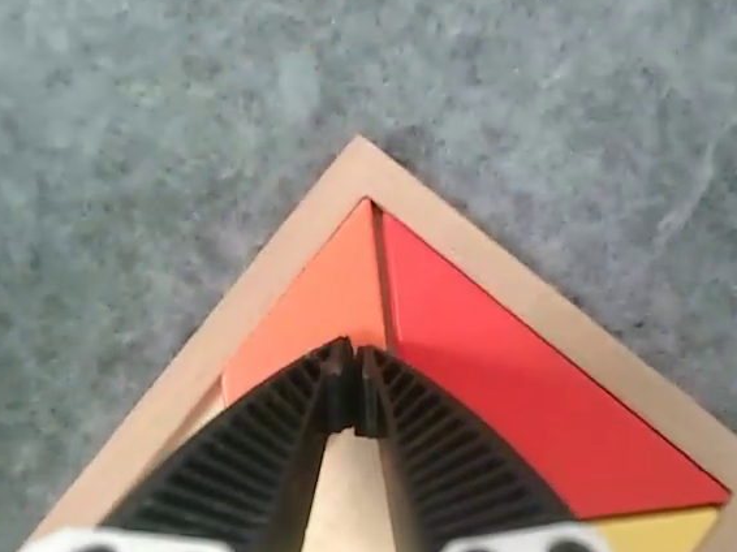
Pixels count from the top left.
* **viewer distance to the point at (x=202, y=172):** 14cm
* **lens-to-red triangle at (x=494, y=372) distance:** 13cm
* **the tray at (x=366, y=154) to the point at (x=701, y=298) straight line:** 8cm
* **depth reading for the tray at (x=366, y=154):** 13cm
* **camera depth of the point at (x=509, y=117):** 14cm
